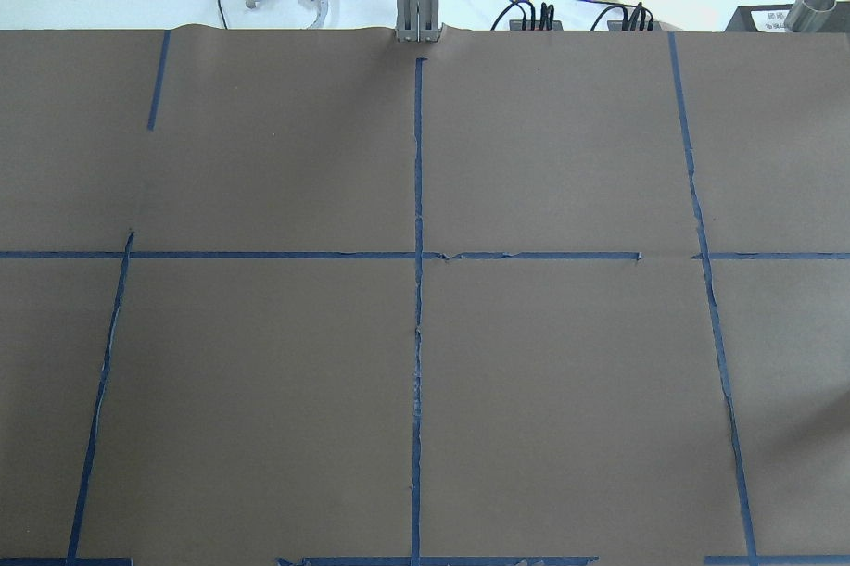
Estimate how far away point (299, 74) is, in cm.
100.7
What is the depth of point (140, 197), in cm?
92.7
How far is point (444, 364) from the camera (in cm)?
84.7
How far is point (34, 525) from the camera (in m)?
0.762
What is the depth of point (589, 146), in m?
0.967
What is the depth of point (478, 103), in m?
0.988
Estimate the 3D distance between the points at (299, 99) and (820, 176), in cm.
77.8
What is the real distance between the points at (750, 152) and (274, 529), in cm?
84.8
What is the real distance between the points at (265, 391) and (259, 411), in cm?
2.7
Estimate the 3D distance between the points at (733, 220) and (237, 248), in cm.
70.1
